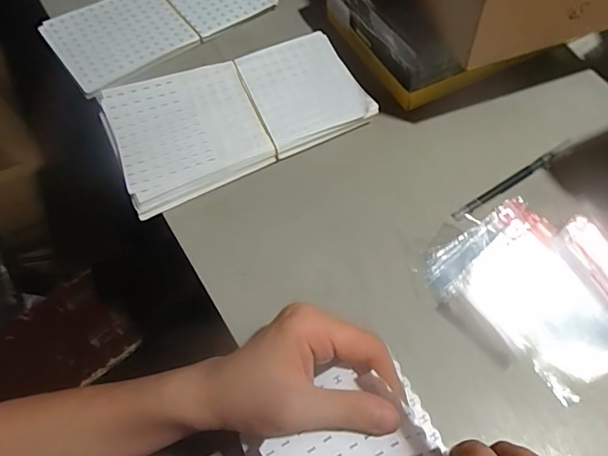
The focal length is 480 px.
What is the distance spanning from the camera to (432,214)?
404 mm

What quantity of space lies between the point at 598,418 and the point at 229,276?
29.2cm

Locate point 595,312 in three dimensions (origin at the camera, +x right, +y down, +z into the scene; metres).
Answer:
(0.220, 0.064, 0.347)

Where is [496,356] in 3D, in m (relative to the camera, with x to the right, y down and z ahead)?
(0.143, 0.095, 0.346)

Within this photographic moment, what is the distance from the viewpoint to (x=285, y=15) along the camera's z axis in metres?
0.58

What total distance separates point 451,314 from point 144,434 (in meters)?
0.24

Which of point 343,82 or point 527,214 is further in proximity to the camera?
point 343,82

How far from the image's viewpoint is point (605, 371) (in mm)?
326

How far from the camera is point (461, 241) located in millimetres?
388

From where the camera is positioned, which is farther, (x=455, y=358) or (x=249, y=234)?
(x=249, y=234)

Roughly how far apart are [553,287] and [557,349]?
0.05m

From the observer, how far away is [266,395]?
28.1cm

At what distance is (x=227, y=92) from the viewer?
0.48 metres

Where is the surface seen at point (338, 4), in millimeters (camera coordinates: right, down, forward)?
(37, -238, 504)

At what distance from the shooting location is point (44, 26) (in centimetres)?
58.6

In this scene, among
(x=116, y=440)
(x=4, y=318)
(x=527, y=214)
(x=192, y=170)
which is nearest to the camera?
(x=116, y=440)

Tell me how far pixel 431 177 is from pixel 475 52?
0.11 metres

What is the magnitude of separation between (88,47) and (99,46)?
0.045 ft

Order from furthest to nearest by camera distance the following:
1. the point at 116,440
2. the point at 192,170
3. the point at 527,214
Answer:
the point at 192,170
the point at 527,214
the point at 116,440

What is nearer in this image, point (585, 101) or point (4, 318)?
point (585, 101)

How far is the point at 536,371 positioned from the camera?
1.094ft

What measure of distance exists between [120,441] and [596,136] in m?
0.49

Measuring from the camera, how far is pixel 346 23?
507mm
